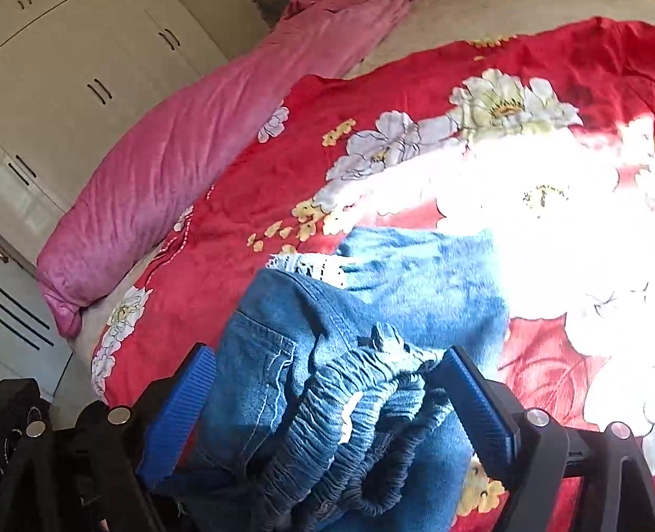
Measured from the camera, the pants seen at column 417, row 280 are 188 millimetres away.
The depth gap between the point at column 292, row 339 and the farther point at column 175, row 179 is 378 millimetres.
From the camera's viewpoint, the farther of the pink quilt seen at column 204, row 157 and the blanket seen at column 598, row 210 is the pink quilt.
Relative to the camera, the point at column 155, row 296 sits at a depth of 424 millimetres.
